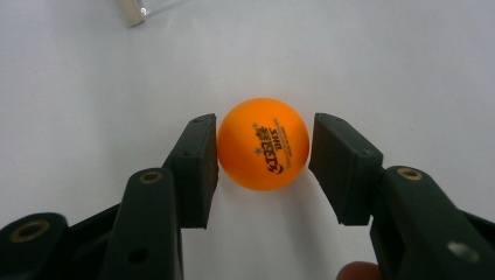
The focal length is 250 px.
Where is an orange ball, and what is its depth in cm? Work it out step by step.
Position in the image: (263, 139)
Edge pixels: (263, 98), (263, 190)
Span in the image = 190 − 98 = 92 px
True span ≈ 3.5 cm
Depth = focal length × true span ÷ span in the image = 250 × 3.5 ÷ 92 = 9.5 cm
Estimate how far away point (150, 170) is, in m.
0.08
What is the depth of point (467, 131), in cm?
12.9
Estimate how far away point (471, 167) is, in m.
0.13
